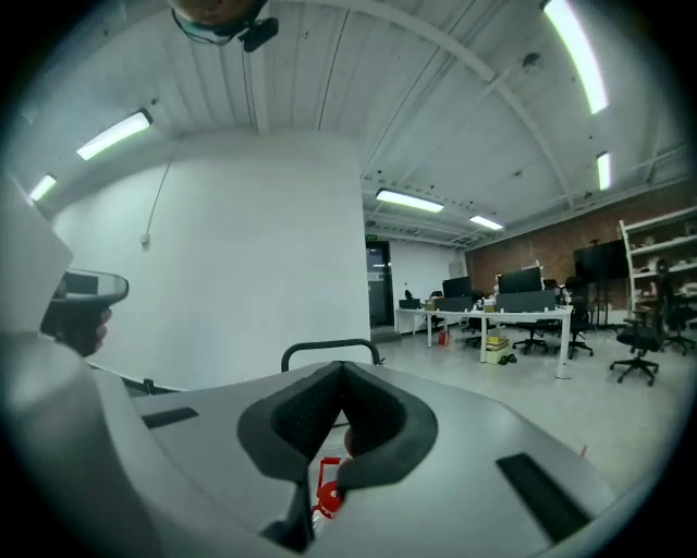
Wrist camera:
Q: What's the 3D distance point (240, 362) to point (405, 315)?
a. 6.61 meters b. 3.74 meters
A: b. 3.74 meters
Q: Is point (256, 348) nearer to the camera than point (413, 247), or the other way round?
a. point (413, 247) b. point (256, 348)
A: b. point (256, 348)
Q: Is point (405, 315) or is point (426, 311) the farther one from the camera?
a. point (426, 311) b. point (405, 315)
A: b. point (405, 315)
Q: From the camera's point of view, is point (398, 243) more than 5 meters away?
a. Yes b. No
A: b. No
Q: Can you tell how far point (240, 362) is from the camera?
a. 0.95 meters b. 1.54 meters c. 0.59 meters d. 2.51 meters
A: a. 0.95 meters
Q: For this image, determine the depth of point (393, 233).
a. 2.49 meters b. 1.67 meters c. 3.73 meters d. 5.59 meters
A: c. 3.73 meters
